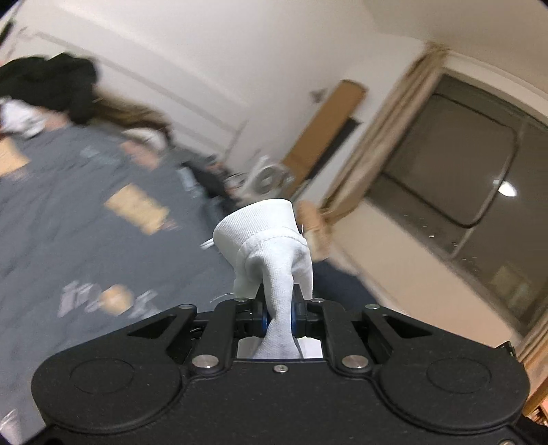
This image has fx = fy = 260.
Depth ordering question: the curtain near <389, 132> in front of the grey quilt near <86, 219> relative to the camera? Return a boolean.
false

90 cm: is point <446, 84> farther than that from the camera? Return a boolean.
true

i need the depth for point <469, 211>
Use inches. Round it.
It's 54 in away.

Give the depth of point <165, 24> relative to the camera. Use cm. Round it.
About 112 cm from the camera.

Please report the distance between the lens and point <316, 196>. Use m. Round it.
Point <316, 196> sits about 2.03 m away.

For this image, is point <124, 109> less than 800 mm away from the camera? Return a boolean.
false

